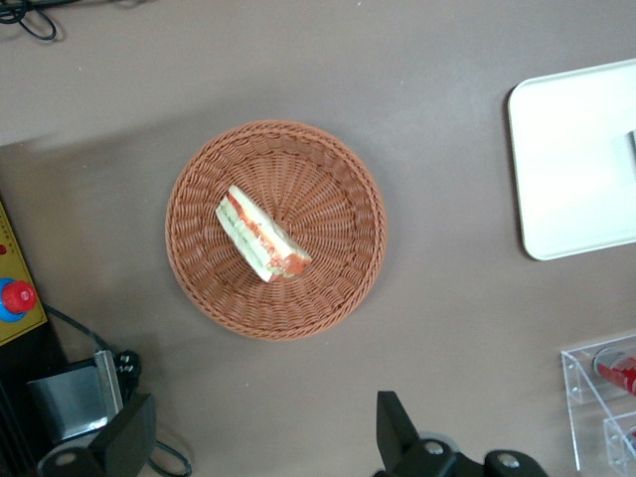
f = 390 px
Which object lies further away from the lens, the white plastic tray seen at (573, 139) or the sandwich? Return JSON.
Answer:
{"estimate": "white plastic tray"}
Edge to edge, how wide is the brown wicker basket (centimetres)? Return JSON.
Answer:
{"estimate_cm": 28.9}
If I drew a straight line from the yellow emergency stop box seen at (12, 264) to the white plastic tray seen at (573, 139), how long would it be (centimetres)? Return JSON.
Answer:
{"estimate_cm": 81.3}
